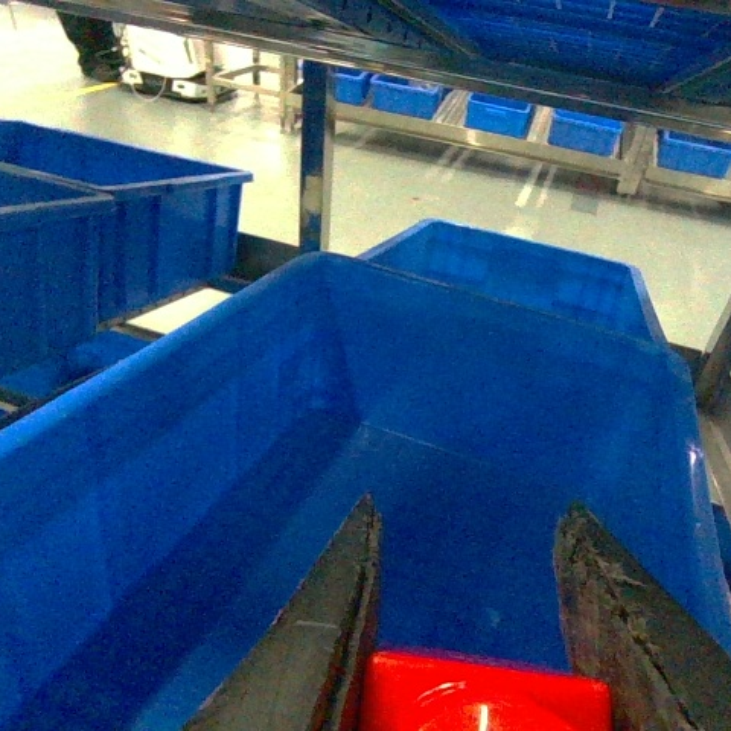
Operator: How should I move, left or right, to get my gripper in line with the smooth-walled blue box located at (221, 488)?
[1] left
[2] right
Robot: [1]
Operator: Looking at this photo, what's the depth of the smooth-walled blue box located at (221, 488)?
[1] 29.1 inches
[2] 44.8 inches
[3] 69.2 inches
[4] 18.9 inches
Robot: [4]
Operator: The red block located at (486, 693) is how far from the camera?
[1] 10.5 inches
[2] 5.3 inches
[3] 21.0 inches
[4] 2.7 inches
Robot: [4]
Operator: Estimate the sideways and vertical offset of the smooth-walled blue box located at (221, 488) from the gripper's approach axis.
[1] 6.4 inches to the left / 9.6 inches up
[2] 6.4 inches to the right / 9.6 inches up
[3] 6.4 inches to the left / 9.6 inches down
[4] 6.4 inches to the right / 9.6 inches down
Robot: [3]
